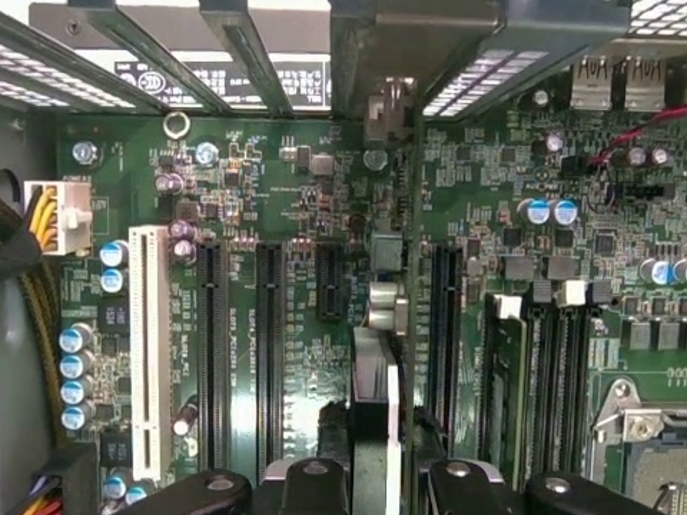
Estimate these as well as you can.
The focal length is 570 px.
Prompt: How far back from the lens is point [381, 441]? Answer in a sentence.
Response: Relative to the camera, point [381, 441] sits at a depth of 13.0 centimeters.

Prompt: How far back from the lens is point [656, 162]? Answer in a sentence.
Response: Relative to the camera, point [656, 162] sits at a depth of 18.6 centimeters.

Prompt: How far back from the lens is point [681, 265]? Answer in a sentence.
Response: Relative to the camera, point [681, 265] sits at a depth of 19.7 centimeters.

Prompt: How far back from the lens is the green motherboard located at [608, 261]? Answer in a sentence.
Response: Relative to the camera, the green motherboard located at [608, 261] sits at a depth of 20.1 centimeters.

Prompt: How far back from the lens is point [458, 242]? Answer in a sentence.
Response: Relative to the camera, point [458, 242] sits at a depth of 20.0 centimeters.

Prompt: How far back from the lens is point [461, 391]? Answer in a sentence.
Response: Relative to the camera, point [461, 391] sits at a depth of 20.4 centimeters.

